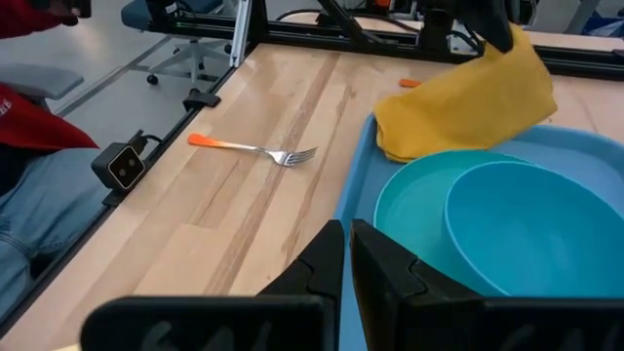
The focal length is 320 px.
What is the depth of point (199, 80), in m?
2.163
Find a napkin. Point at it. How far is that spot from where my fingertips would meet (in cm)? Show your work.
Where the fingertips would meet: pixel (344, 231), depth ≈ 10.9 cm
Napkin: pixel (480, 103), depth ≈ 36.5 cm
Forward = object depth − fingertip depth = 36.5 − 10.9 = 25.6 cm
Right of the fingertips ≈ 18.3 cm
Down from the fingertips ≈ -10.5 cm
Straight-line distance = √(forward² + right² + down²) = √(25.6² + 18.3² + (-10.5)²) = 33.2 cm
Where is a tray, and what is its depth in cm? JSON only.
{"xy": [570, 151], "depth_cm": 43.1}
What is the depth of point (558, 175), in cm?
29.0
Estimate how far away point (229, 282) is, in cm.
32.6
